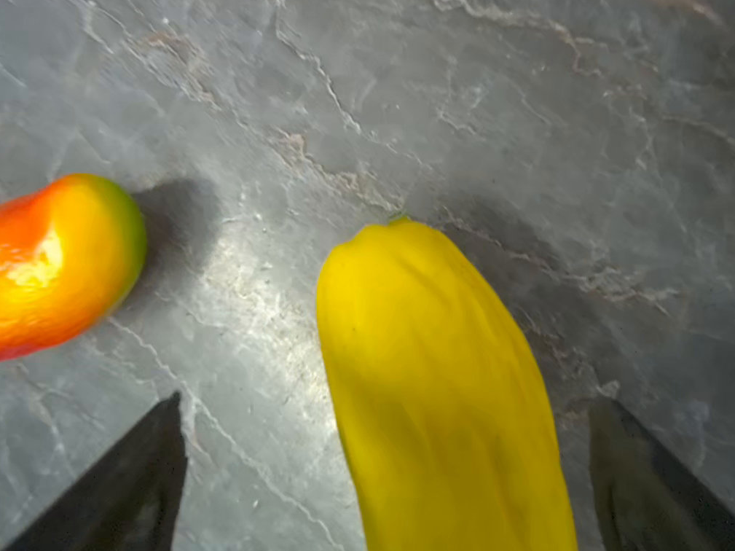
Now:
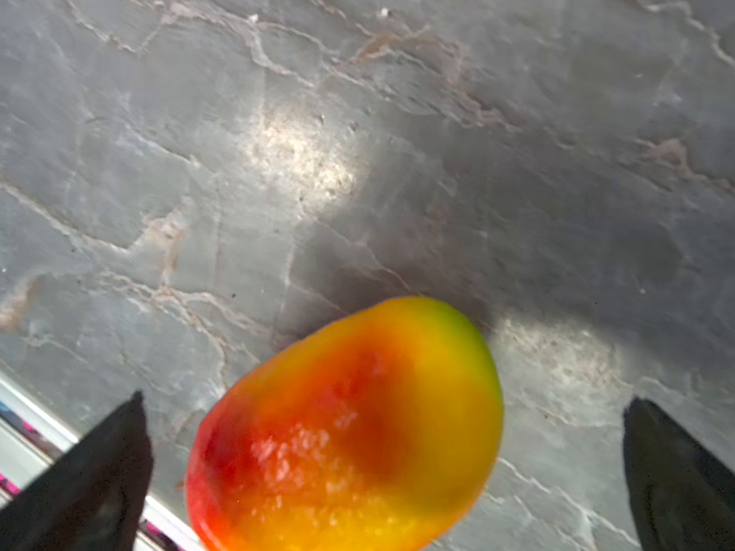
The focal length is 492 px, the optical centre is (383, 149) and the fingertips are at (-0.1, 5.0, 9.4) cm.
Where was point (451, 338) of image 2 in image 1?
[106, 200]
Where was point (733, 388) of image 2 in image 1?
[302, 309]
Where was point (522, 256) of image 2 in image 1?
[201, 191]
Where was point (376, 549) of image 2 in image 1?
[6, 315]
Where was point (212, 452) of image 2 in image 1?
out of view
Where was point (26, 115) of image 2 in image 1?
out of view
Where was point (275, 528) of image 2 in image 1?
out of view
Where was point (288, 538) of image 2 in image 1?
out of view
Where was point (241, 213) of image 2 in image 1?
[38, 124]
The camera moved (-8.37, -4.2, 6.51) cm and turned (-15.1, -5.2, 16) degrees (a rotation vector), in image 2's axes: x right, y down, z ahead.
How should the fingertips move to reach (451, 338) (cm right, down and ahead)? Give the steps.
Match in image 1: (106, 200)
Lens distortion: small
Corrected for the turn = (106, 200) rotated by (15.1, 5.2, -16) degrees = (170, 137)
Shift in x = 170 − 451 = -281 px
Pixels from centre = 170 − 383 = -213 px
Depth = (focal length × move right − pixels from centre × move ahead) / shift = (492 × (-8.37) − (-213) × 6.51) / (-281) = (-4118.04 − (-1386.63)) / (-281) = -2731.41 / (-281) = 9.7 cm
Right of the camera ≈ 1.3 cm
Down from the camera ≈ 3.5 cm
From the fingertips = (right, down, depth) − fingertips = (1.3, 3.5, 9.7) − (-0.1, 5.0, 9.4) = (1.4, -1.5, 0.3) cm
Between the fingers? maybe
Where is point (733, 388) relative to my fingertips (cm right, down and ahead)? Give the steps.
Match in image 1: (302, 309)
Lens distortion: small
Corrected for the turn = (302, 309) rotated by (15.1, 5.2, -16) degrees = (377, 184)
Shift in x = 377 − 733 = -356 px
Pixels from centre = 377 − 383 = -6 px
Depth = (focal length × move right − pixels from centre × move ahead) / shift = (492 × (-8.37) − (-6) × 6.51) / (-356) = (-4118.04 − (-39.06)) / (-356) = -4078.98 / (-356) = 11.5 cm
Right of the camera ≈ 8.2 cm
Down from the camera ≈ 5.2 cm
From the fingertips = (right, down, depth) − fingertips = (8.2, 5.2, 11.5) − (-0.1, 5.0, 9.4) = (8.3, 0.2, 2.1) cm
Between the fingers? no
